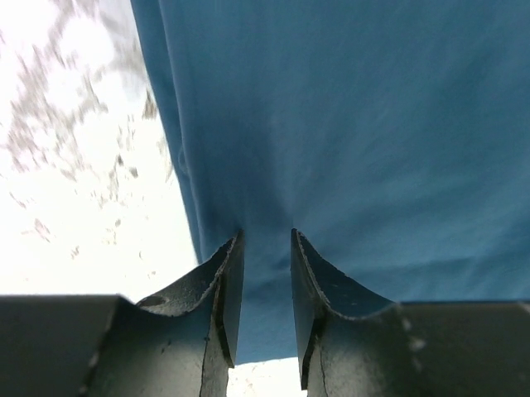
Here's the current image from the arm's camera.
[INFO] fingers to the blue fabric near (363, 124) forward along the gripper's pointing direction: 4.7 cm
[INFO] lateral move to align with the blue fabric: right by 4.7 cm
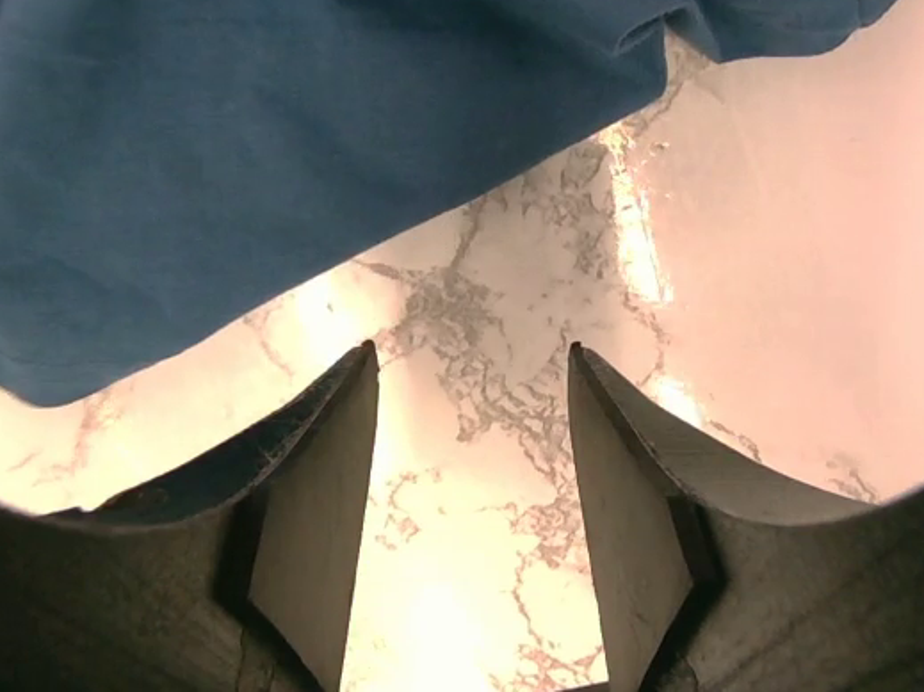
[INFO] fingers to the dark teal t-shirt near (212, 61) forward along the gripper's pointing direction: 4.9 cm
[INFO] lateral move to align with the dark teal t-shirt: left by 5.5 cm
